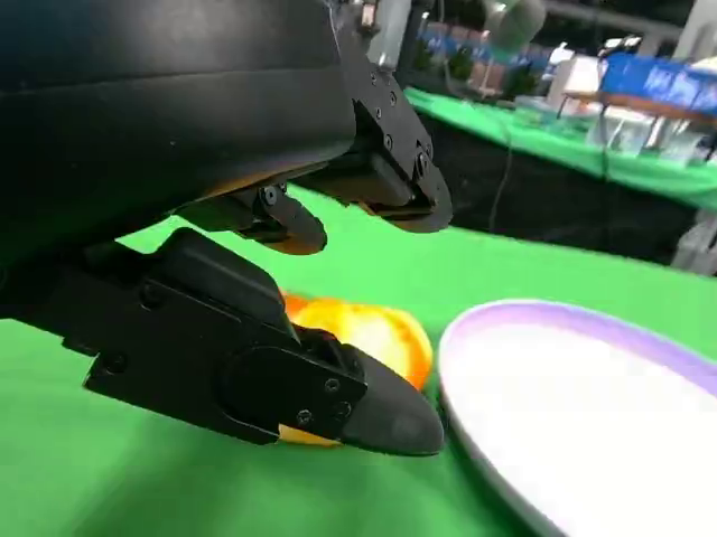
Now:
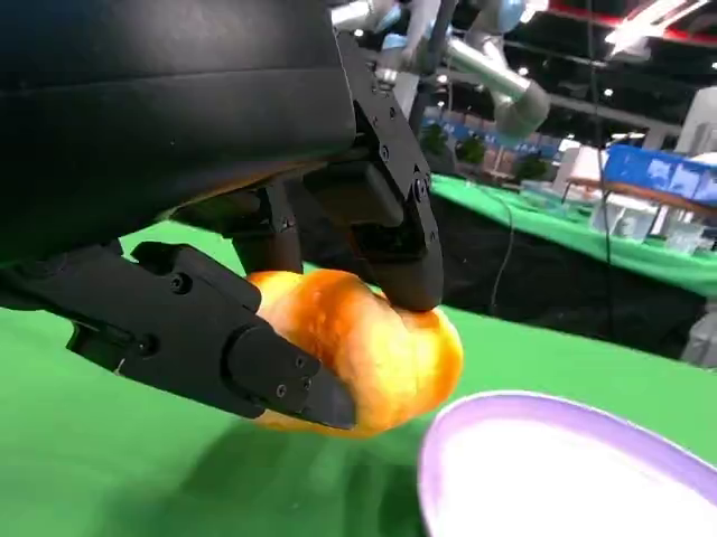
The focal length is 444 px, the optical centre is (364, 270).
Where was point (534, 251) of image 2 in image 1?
[532, 169]
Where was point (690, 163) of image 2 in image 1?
[690, 72]
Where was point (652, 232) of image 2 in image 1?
[648, 144]
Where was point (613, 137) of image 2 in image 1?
[607, 43]
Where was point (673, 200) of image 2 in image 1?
[671, 111]
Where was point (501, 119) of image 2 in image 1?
[495, 30]
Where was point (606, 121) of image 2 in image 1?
[605, 27]
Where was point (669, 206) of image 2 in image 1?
[666, 117]
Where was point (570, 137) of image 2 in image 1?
[563, 46]
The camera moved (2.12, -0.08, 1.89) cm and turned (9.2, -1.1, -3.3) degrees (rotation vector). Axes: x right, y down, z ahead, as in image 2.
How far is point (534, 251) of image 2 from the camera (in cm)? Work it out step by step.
In image 1: (532, 169)
Lens distortion: small
Corrected for the turn = (532, 169) rotated by (-9.2, 1.1, 3.3) degrees = (542, 251)
Shift in x = 542 - 534 = 8 px, too small to triangulate
Estimated depth: about 81.7 cm
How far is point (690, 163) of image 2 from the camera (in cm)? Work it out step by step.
In image 1: (690, 72)
Lens distortion: small
Corrected for the turn = (690, 72) rotated by (-9.2, 1.1, 3.3) degrees = (694, 168)
Shift in y = 168 - 163 = 5 px, too small to triangulate
Estimated depth: about 83.3 cm
